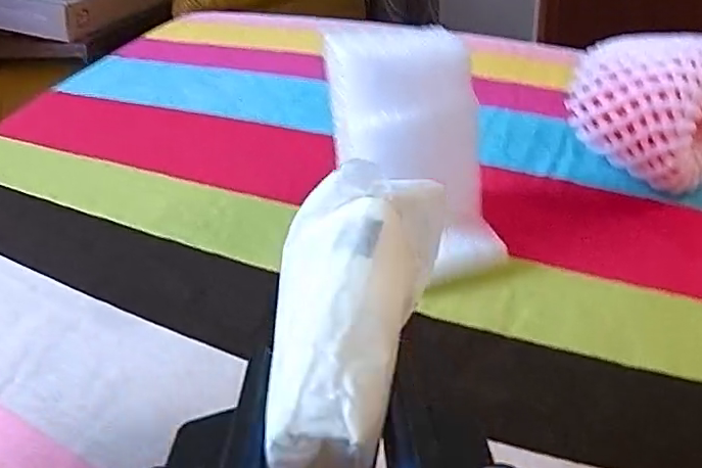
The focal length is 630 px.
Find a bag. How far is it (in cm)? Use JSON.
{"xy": [363, 238], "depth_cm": 10.6}
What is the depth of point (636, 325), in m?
0.21
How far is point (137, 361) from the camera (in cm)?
21.4
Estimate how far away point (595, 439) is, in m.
0.17
